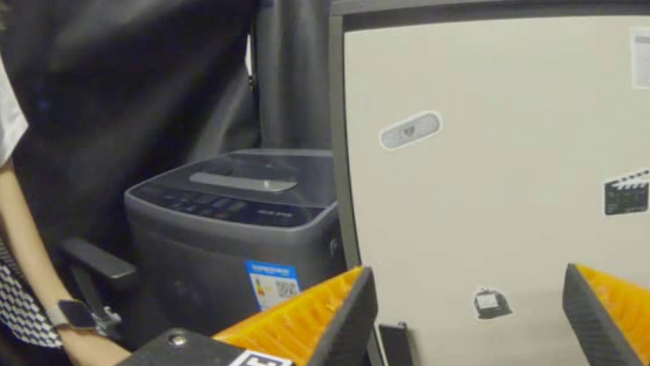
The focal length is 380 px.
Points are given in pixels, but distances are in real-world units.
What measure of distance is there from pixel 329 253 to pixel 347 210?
80mm

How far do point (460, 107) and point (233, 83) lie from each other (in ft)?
2.31

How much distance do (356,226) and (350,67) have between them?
6.26 inches

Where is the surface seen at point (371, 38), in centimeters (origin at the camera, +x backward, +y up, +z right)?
(-29.6, 13.6, 3.3)

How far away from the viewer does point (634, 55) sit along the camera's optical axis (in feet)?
0.66

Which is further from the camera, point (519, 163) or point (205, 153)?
point (205, 153)

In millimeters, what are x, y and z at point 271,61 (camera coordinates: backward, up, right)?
(-861, 310, -141)

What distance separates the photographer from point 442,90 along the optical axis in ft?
0.92

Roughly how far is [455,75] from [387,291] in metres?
0.23

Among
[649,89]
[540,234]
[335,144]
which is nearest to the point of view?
[649,89]

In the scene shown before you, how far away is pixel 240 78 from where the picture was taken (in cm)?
88.0

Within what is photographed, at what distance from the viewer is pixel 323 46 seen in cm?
82.7

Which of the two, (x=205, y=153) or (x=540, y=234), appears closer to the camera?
(x=540, y=234)

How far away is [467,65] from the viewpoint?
265 millimetres

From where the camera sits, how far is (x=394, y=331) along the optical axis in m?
0.35

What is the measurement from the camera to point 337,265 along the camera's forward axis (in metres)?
0.41

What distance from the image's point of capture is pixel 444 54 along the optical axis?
10.70 inches
